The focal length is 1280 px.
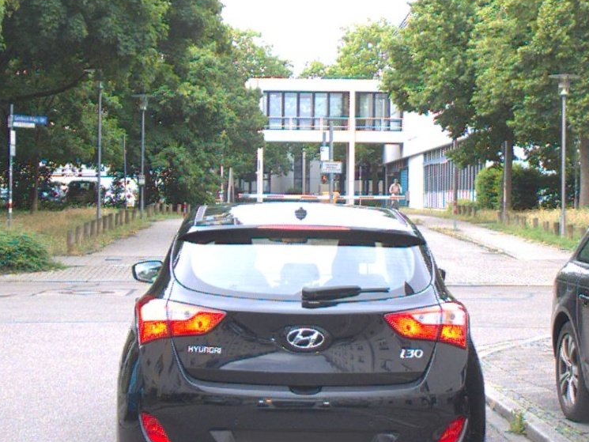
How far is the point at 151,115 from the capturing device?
56.9 m

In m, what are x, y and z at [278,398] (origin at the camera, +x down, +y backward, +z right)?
(0.73, -5.53, -0.07)

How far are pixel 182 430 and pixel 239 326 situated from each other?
0.50m

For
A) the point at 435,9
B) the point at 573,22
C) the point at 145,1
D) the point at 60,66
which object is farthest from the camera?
the point at 435,9

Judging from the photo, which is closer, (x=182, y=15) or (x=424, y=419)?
(x=424, y=419)

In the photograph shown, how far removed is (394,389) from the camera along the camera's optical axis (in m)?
5.62

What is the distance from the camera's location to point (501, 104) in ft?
149

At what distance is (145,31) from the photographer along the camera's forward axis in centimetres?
2997

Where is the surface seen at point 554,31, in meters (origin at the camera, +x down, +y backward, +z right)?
(-5.87, -41.41, 8.43)

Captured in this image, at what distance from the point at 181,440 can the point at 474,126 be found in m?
46.9

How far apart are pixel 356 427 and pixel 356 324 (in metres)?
0.43

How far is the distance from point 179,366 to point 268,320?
0.46 metres

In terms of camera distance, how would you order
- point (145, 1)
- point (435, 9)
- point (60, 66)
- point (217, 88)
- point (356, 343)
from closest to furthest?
point (356, 343) < point (145, 1) < point (60, 66) < point (435, 9) < point (217, 88)

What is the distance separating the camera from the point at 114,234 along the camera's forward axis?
35.8 meters

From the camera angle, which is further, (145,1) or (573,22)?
(573,22)

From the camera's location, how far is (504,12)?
1913 inches

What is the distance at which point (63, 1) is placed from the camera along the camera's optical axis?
28.6 meters

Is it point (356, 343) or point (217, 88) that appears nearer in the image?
point (356, 343)

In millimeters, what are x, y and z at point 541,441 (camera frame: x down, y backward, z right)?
(1336, -8173, 1568)

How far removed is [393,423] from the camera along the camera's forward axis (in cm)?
559

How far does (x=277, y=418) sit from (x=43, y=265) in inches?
786

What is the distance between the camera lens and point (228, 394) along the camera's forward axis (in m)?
5.65

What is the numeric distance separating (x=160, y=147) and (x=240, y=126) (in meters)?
8.48
